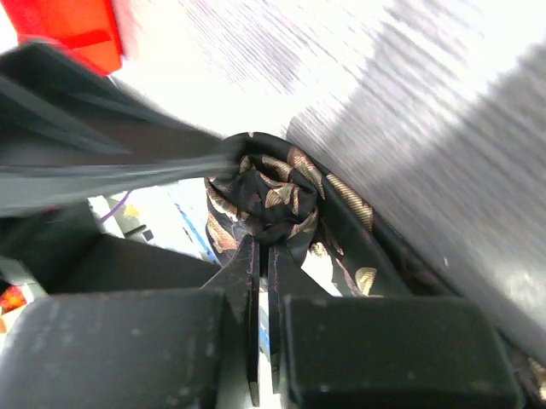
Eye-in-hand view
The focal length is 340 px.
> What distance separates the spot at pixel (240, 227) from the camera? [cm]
13.8
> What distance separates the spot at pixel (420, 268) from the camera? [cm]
11.6
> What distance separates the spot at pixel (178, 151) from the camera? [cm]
11.5
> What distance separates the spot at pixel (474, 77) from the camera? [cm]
7.7
